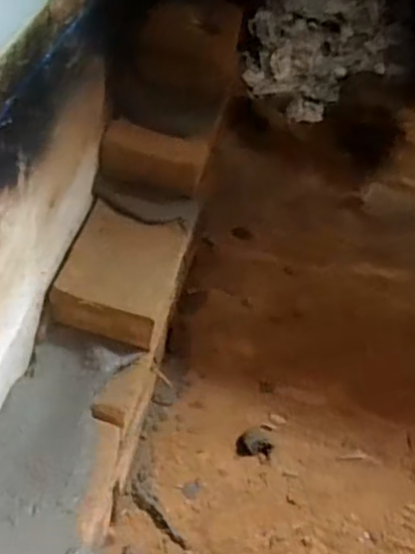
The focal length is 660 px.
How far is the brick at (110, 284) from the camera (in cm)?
67.6
